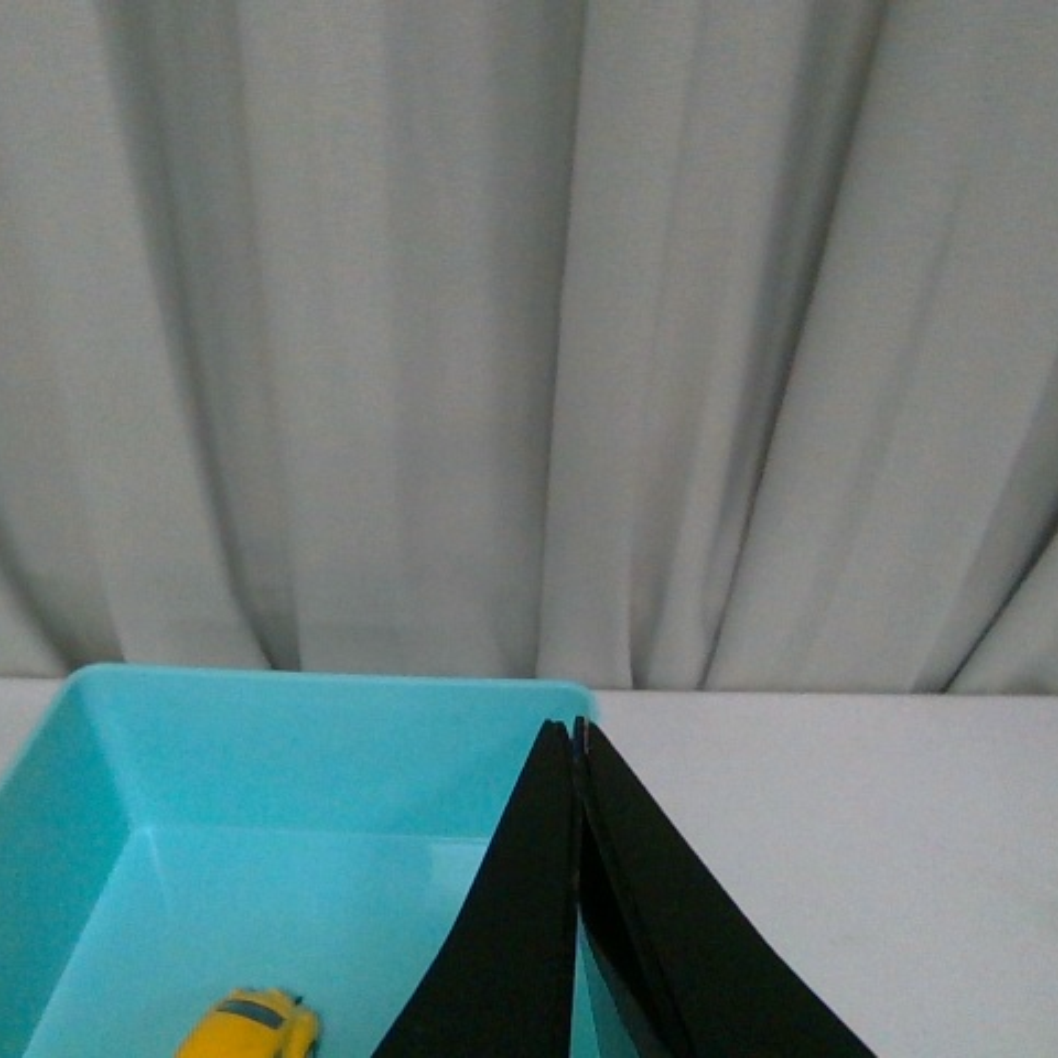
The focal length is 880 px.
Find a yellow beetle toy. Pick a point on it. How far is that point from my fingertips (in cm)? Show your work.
Where the fingertips would meet: pixel (550, 727), depth ≈ 10.2 cm
Yellow beetle toy: pixel (250, 1028), depth ≈ 32.9 cm
Forward = object depth - fingertip depth = 32.9 - 10.2 = 22.7 cm
Right of the fingertips ≈ -9.3 cm
Down from the fingertips ≈ 16.2 cm
Straight-line distance = √(forward² + right² + down²) = √(22.7² + (-9.3)² + 16.2²) = 29.4 cm
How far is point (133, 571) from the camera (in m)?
0.477
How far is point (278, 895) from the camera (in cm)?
42.0
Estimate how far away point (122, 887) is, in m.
0.424
